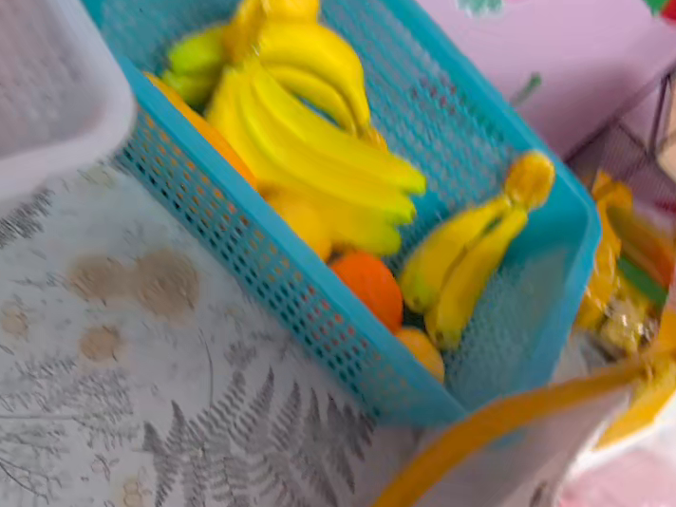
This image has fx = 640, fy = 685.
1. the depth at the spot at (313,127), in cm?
47.5 centimetres
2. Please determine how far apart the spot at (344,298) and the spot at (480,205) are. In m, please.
0.217 metres
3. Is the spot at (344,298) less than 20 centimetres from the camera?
no
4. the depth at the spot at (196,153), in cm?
33.3 centimetres
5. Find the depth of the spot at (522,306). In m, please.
0.449 metres
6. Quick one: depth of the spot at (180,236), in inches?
17.1 inches
